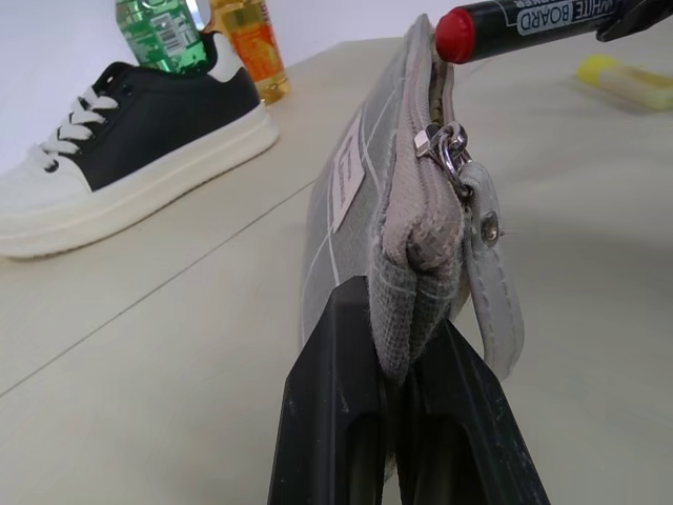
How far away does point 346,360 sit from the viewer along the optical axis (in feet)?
0.210

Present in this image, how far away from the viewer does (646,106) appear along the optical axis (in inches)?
11.80

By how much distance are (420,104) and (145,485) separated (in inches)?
6.30

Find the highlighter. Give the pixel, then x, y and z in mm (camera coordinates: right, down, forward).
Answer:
(626, 83), at (227, -134, 319)

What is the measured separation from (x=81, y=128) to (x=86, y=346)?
0.604 feet

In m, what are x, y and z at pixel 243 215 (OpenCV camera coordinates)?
(-0.069, -0.030, 0.311)

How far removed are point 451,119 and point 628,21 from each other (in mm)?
104

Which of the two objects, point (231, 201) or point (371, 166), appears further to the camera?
point (231, 201)

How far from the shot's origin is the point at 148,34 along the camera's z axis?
1.095 ft

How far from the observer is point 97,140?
32.0 centimetres

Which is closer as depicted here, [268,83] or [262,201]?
[262,201]

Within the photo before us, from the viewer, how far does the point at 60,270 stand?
12.16 inches

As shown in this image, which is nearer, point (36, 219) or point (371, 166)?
point (371, 166)

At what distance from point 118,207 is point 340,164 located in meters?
0.243

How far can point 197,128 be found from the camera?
1.174ft

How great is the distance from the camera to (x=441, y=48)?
14.0 centimetres

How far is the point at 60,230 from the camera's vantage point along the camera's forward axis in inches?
12.49

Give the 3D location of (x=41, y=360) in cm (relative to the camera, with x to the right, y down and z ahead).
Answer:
(-16.3, 5.9, 22.9)
